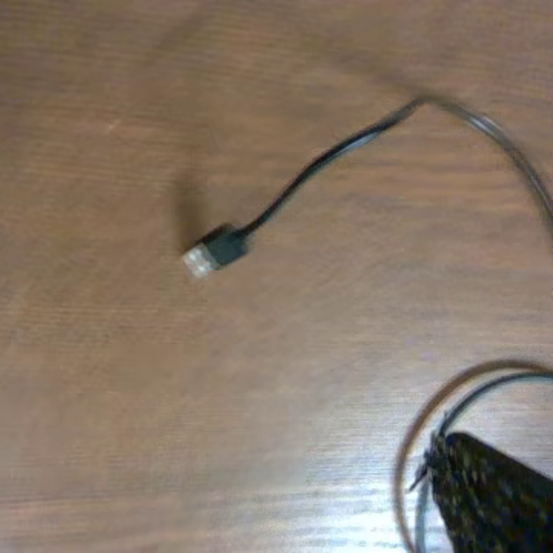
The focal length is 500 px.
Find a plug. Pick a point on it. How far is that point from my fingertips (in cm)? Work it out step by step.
Where the fingertips would meet: at (202, 454), depth ≈ 9.5 cm
Plug: at (223, 246), depth ≈ 19.8 cm
Ahead = object depth - fingertip depth = 19.8 - 9.5 = 10.3 cm
Right of the fingertips ≈ 0.7 cm
Down from the fingertips ≈ -4.6 cm
Total distance = √(ahead² + right² + down²) = √(10.3² + 0.7² + (-4.6)²) = 11.3 cm
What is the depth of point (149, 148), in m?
0.204
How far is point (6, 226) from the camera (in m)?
0.199
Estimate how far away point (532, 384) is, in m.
0.232
